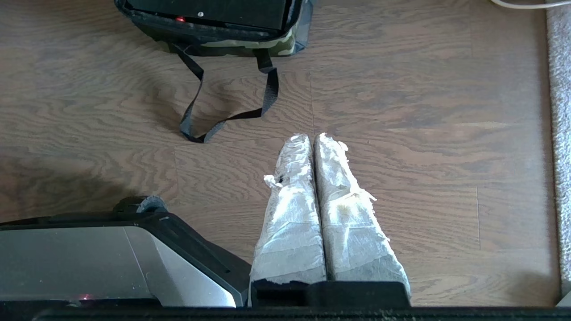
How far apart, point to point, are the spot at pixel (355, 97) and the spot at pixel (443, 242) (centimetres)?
approximately 34.4 cm
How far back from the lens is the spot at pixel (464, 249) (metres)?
approximately 0.590 m
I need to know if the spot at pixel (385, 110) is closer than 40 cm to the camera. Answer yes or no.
no
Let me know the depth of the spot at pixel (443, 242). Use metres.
approximately 0.590 m
